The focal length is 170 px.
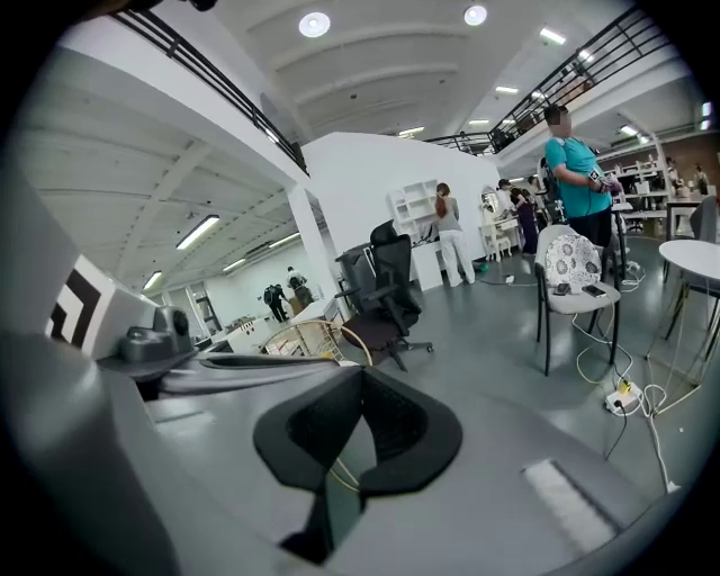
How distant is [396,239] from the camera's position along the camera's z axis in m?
1.180

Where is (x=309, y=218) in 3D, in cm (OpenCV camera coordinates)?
(-79.7, -96.8, 242.9)

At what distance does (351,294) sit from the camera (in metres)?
1.434

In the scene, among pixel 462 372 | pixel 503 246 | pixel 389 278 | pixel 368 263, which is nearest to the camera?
pixel 462 372

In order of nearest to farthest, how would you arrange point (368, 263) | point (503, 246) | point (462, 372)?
point (462, 372), point (368, 263), point (503, 246)

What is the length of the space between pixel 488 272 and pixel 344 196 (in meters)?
2.909

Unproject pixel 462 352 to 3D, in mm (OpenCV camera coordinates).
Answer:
(756, 528, 1124)

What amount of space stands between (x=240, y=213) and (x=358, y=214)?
7.698ft

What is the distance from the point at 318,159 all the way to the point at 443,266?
3279mm

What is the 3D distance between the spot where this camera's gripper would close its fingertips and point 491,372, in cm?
120.7

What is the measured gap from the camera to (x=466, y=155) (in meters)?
2.714

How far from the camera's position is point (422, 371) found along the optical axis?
3.624 feet

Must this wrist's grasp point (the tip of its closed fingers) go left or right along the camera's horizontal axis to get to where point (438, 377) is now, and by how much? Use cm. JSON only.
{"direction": "right", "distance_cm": 51.3}

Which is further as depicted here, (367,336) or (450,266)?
(450,266)

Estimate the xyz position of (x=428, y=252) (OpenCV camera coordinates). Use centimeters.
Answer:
(106.6, -49.2, 265.3)

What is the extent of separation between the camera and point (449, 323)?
5.184 ft

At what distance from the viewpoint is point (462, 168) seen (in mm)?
2755

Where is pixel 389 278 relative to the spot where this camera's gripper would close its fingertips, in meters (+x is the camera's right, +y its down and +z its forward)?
(0.220, -0.087, 1.212)

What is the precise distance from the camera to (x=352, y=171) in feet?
9.834

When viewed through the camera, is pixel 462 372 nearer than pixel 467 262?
Yes

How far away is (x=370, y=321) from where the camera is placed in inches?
49.06

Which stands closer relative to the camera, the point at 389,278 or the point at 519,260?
the point at 389,278

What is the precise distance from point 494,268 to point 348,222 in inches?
108.67

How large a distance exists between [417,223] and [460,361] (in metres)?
2.494

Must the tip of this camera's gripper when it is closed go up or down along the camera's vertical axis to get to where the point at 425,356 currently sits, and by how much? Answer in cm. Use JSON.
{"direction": "down", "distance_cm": 53.7}

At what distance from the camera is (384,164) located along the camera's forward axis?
2.910 m

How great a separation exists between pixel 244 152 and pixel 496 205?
420.7 centimetres
